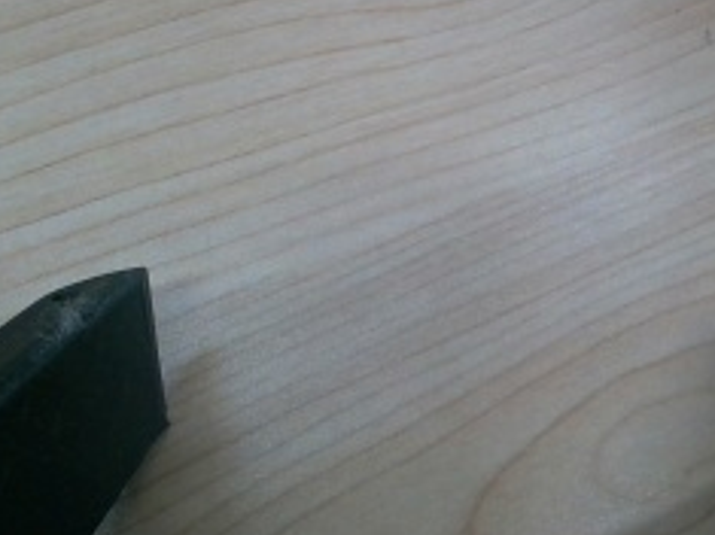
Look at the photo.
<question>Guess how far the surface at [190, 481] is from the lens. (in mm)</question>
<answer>95mm</answer>
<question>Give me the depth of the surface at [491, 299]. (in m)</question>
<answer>0.103m</answer>
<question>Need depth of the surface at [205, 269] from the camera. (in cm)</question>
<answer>10.9cm</answer>
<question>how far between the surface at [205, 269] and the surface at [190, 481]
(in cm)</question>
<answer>3.3cm</answer>
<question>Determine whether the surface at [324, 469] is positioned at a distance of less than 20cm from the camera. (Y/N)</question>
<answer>Y</answer>
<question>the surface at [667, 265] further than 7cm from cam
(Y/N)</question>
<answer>Y</answer>
